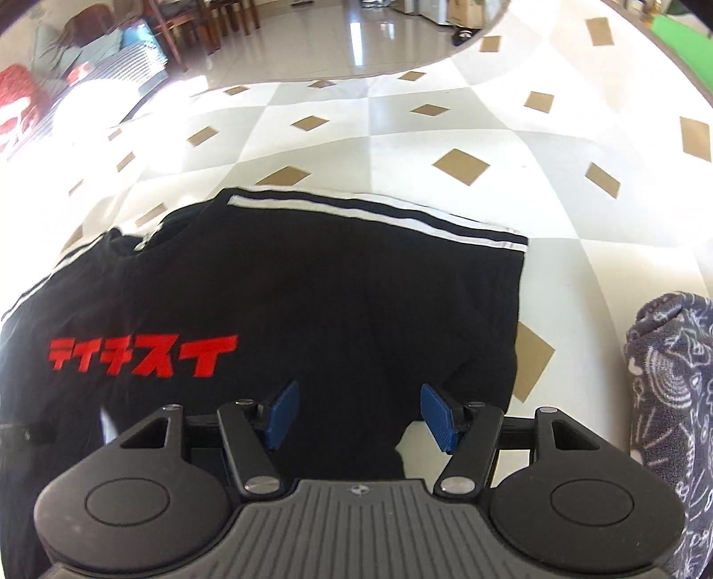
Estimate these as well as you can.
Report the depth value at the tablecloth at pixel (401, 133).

Close to 34.5 centimetres.

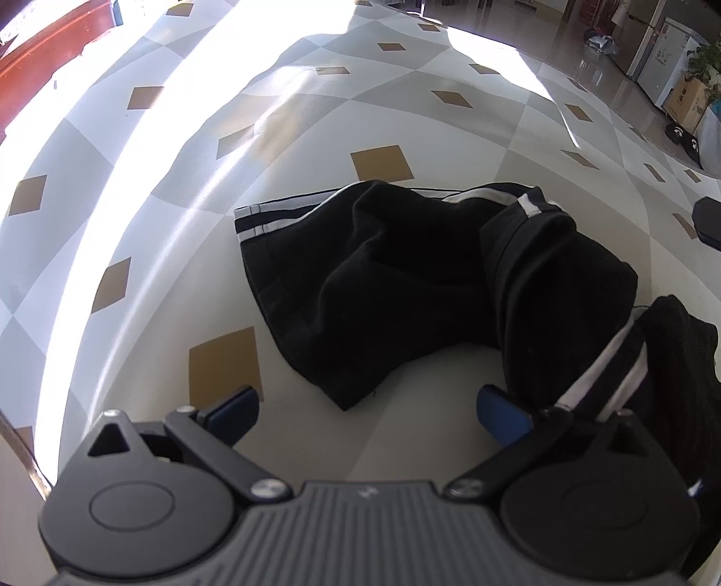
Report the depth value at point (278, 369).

Close to 16.7 centimetres.

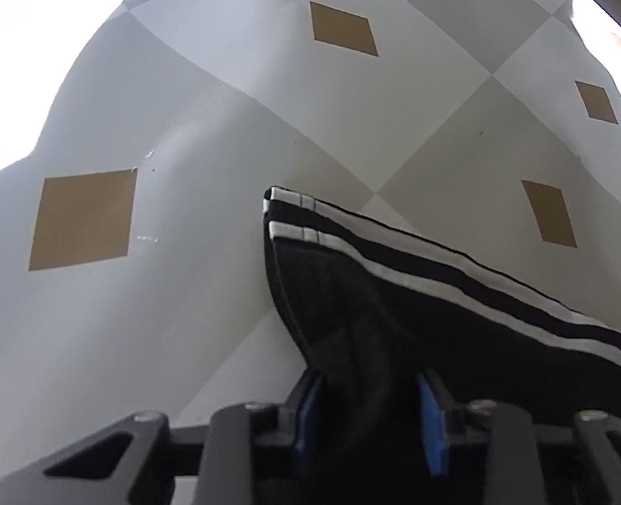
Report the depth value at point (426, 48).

Close to 31.1 centimetres.

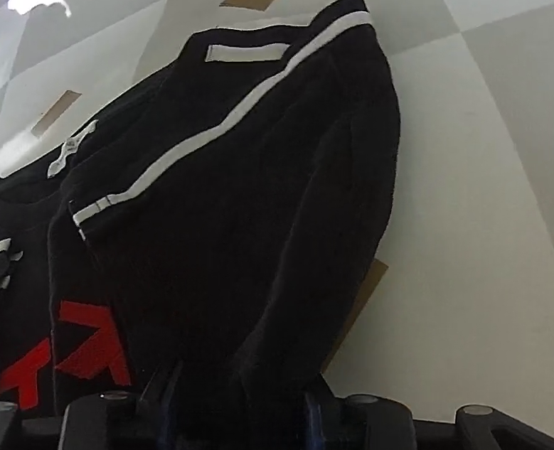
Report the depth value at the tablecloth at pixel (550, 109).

Close to 17.6 centimetres.

